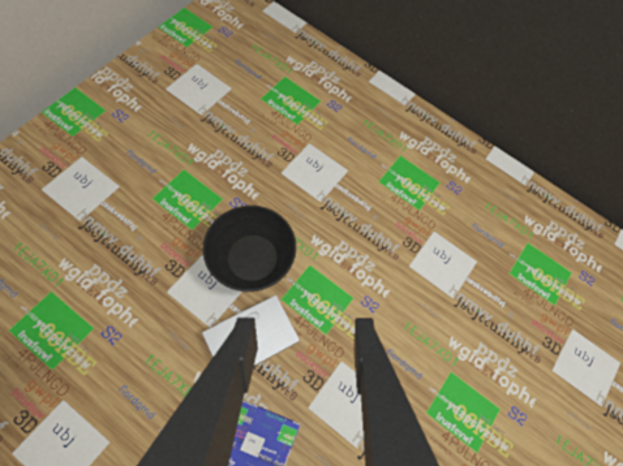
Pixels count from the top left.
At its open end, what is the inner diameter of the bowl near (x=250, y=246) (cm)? 11
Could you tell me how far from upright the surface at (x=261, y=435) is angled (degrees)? 90
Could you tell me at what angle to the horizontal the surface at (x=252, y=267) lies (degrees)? 0
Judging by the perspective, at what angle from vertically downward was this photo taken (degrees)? 23
